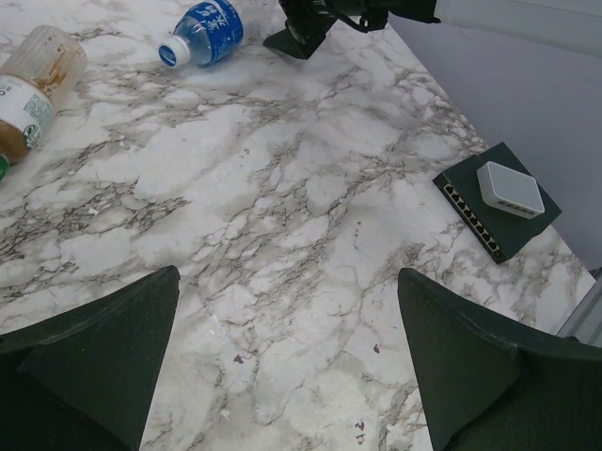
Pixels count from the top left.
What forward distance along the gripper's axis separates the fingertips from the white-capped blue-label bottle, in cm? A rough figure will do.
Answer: I'd say 39 centimeters.
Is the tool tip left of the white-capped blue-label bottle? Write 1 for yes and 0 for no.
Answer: 0
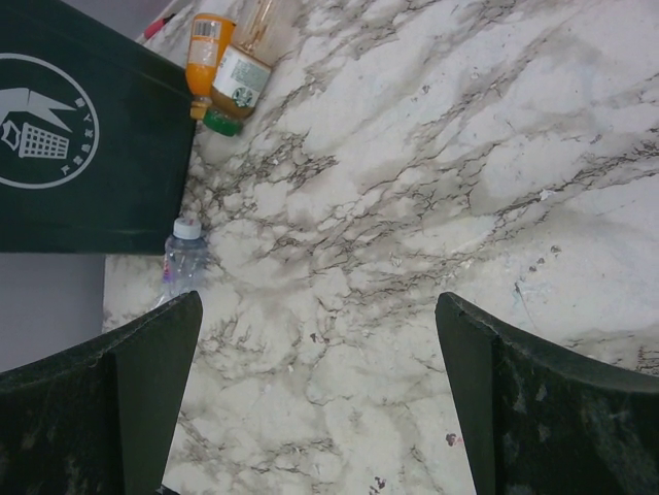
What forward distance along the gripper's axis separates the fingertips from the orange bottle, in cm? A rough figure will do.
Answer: I'd say 41 centimeters.
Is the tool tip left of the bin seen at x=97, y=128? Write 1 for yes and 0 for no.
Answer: 0
